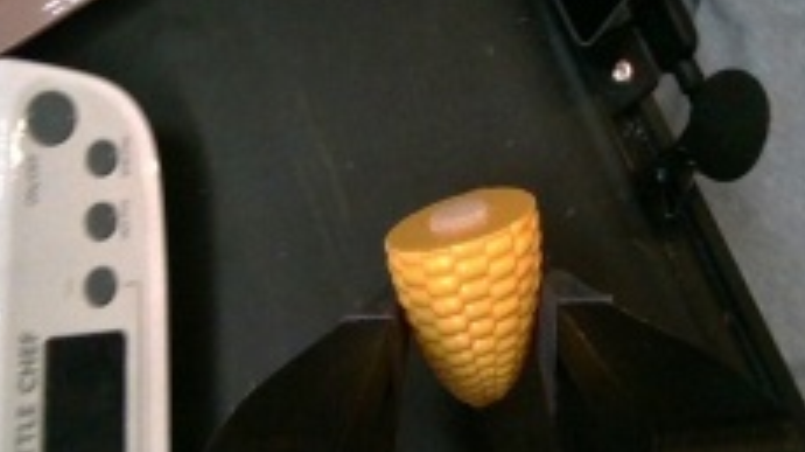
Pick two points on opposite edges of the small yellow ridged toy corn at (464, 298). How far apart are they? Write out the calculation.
Real size: about 3.0 cm
Edges: (405, 304), (538, 292)
Size in the image = sqrt((538 - 405)^2 + (304 - 292)^2) = 134 px
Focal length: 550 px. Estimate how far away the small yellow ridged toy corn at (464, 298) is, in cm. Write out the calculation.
Depth = focal length * real size / size in the image = 550 * 3.0 / 134 = 12.3 cm
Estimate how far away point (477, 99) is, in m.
0.200
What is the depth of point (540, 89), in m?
0.202
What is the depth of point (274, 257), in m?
0.187
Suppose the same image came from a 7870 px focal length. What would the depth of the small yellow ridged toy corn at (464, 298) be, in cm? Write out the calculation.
Depth = focal length * real size / size in the image = 7870 * 3.0 / 134 = 176.2 cm
